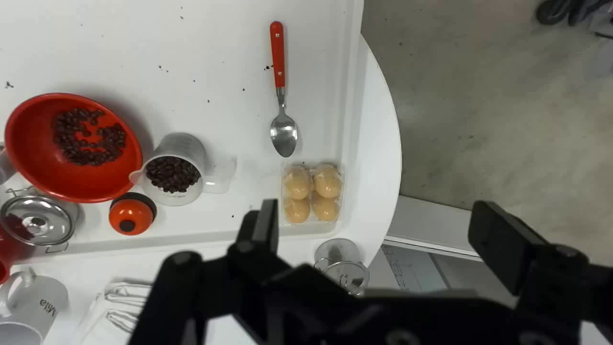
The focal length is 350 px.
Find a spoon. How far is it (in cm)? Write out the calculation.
Pixel: (283, 129)
Opposite edges: (269, 28), (287, 157)
Size in the image = sqrt((287 - 269)^2 + (157 - 28)^2) = 130 px
Physical size: about 18.9 cm
Depth = focal length * physical size / size in the image = 350 * 18.9 / 130 = 50.9 cm
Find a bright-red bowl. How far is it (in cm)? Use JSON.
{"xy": [48, 177], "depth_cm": 48.3}
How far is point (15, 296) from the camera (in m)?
0.583
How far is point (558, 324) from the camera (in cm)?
7.7
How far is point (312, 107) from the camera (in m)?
0.537
